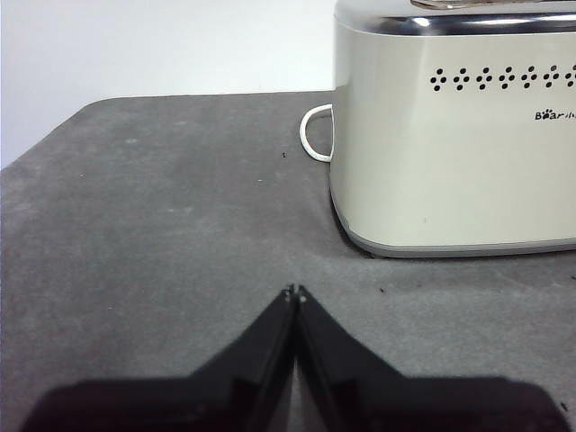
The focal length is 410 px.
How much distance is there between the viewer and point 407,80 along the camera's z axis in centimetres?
24.5

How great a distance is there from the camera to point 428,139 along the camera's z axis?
0.26 metres

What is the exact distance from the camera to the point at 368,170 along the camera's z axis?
0.29 meters

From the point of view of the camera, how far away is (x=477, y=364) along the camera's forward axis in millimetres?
247

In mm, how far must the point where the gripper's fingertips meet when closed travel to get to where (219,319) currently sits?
170

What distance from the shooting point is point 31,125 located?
0.78 m

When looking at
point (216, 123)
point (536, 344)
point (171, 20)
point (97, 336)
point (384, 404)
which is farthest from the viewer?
point (171, 20)

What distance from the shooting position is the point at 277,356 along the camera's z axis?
3.54 inches

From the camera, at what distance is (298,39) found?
71.3cm

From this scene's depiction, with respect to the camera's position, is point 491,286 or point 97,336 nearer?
point 97,336

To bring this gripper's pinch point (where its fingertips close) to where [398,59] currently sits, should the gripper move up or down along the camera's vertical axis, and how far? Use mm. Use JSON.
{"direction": "up", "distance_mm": 119}

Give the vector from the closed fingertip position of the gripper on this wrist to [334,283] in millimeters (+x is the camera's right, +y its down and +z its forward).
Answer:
(31, 24, 181)

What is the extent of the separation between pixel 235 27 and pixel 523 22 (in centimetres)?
56.6

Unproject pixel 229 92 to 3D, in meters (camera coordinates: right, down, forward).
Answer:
(-0.121, -0.231, 0.759)

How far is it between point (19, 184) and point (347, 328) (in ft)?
1.42

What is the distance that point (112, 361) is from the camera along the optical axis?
263 mm

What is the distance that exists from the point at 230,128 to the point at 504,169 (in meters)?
0.42

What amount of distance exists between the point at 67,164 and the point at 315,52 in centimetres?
44.4

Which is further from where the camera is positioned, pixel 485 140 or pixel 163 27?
pixel 163 27

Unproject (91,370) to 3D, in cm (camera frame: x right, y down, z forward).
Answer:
(-12.7, 9.7, 25.8)

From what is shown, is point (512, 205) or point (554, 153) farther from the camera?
point (512, 205)

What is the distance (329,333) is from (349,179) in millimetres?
227

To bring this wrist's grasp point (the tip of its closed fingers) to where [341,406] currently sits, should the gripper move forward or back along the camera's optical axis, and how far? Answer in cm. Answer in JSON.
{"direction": "back", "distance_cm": 6.8}

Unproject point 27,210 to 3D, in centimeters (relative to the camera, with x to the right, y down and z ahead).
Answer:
(-28.1, -0.7, 43.3)

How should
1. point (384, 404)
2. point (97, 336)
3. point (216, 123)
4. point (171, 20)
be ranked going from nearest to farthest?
point (384, 404), point (97, 336), point (216, 123), point (171, 20)

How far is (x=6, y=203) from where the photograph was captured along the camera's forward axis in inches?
17.59

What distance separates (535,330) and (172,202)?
1.119ft
